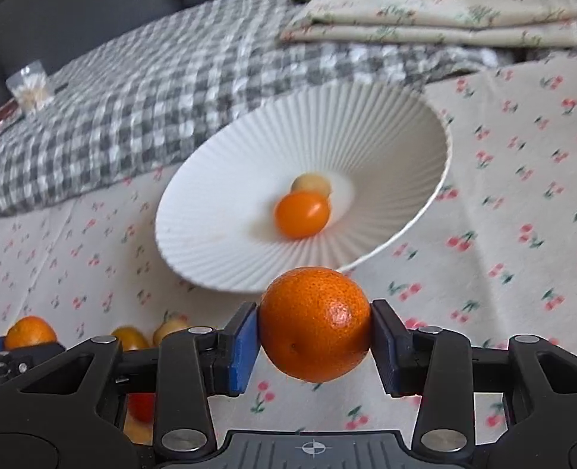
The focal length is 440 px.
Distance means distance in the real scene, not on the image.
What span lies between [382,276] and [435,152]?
85mm

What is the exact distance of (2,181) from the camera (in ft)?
1.73

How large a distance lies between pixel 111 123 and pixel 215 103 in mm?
139

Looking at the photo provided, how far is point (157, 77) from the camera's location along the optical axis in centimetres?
49.5

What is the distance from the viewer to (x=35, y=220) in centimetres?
50.1

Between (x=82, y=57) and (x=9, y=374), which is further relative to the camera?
(x=82, y=57)

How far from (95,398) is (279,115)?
340 millimetres

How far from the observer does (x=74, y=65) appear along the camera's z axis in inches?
33.43

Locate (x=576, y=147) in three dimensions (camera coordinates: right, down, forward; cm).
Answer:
(20.2, -5.9, 26.1)

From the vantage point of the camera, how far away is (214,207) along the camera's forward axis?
0.34 metres

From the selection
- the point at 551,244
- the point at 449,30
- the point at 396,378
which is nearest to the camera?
the point at 396,378

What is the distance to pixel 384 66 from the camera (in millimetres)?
383

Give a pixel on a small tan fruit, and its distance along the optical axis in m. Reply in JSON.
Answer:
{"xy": [312, 183], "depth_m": 0.312}

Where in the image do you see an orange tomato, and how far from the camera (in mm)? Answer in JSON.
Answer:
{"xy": [301, 214], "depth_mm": 291}

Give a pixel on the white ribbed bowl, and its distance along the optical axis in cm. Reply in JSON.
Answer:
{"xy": [196, 257], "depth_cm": 28.8}

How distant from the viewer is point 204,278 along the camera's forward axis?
10.30 inches

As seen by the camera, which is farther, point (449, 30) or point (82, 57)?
point (82, 57)

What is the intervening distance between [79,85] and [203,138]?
373 mm

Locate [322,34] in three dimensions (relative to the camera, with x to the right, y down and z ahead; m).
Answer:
(0.033, -0.201, 0.417)

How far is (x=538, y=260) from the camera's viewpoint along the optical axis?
225mm
